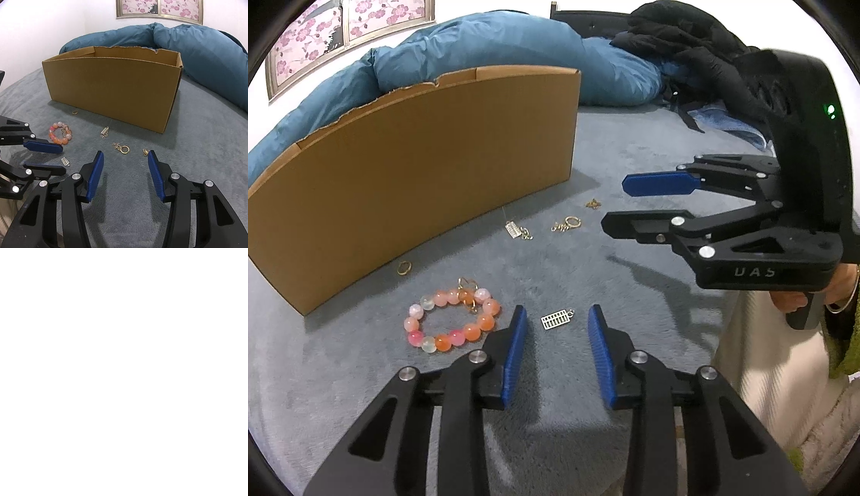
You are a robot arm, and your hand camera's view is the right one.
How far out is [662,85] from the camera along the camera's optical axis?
0.506m

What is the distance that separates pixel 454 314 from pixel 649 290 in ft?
0.401

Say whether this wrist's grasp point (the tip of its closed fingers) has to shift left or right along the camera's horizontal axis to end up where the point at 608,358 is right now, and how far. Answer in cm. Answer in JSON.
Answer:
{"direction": "right", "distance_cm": 2.0}

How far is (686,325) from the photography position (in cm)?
12.8

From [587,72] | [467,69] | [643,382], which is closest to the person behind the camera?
[643,382]

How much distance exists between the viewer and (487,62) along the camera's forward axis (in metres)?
0.309

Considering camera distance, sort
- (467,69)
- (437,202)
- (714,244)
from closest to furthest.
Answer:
(714,244) < (437,202) < (467,69)

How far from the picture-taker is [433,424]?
0.085 metres

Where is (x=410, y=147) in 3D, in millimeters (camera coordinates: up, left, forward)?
(66, 85, 110)

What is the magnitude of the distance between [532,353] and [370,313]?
4.45 inches

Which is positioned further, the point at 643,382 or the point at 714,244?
the point at 714,244

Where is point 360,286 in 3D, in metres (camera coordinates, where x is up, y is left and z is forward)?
(-0.022, 0.146, 0.133)

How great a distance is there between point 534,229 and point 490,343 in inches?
4.15

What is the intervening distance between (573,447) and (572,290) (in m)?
0.092

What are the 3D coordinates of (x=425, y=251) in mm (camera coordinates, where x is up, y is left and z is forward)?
(5, 97, 159)

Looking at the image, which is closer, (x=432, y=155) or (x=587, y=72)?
(x=432, y=155)

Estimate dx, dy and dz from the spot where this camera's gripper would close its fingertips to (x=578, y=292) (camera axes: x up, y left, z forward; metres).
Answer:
(0.014, -0.015, 0.012)

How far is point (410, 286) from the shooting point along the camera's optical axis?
13.8 cm

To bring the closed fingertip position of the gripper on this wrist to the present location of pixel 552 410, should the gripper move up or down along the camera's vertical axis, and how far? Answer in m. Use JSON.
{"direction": "down", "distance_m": 0.039}

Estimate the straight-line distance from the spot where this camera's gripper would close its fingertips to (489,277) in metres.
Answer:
0.049

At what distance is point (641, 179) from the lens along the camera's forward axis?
0.155 m

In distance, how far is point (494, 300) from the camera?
0.132 metres

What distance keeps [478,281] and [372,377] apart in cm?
9.5

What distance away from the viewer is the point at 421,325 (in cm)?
12.1

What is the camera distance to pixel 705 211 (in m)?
0.207

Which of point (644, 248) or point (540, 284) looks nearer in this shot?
point (540, 284)

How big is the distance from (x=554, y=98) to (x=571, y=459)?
9.00 inches
